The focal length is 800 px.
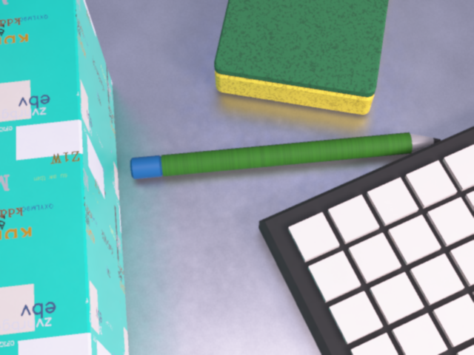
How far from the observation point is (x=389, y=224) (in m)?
0.344

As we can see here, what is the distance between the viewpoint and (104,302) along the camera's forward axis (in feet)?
0.946

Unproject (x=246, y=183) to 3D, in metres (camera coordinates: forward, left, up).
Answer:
(0.367, -0.005, -0.003)

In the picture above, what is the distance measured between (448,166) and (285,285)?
88 mm

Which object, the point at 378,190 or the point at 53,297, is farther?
the point at 378,190

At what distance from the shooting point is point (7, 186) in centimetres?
27.1

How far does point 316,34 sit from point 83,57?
0.117 m

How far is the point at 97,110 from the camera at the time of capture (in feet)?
1.065

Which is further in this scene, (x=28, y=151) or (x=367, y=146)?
(x=367, y=146)

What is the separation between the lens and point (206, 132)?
0.377 meters

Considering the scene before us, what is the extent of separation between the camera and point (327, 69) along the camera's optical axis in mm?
361

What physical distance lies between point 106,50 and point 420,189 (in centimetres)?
16.6

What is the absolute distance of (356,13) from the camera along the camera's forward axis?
372mm

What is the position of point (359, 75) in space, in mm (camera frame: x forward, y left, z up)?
(360, -55, 46)

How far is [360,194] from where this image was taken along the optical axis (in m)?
0.349

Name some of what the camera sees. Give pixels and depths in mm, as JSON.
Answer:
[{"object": "pen", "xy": [278, 154], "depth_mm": 361}]

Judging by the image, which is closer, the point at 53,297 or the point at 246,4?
the point at 53,297

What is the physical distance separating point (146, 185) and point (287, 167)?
0.215ft
